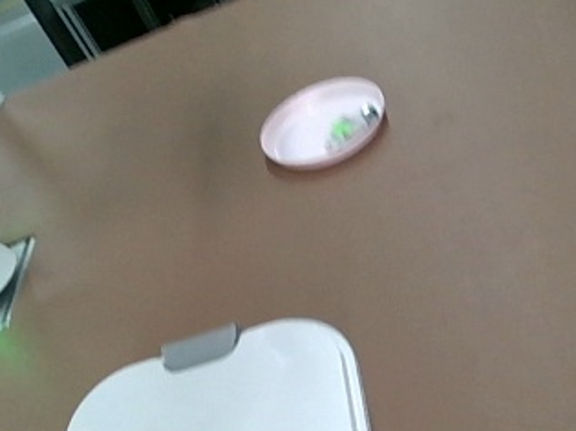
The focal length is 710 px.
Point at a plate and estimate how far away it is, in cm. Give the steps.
Pixel: (328, 121)
Edges: (262, 144), (382, 104)
Size in pixels = sqrt((382 - 262)^2 + (144 - 104)^2) = 126 px
Physical size: about 17.9 cm
Distance = focal length * physical size / size in pixels = 710 * 17.9 / 126 = 100.9 cm
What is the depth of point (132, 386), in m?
0.76
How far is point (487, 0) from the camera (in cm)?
112.3
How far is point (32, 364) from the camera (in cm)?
88.2
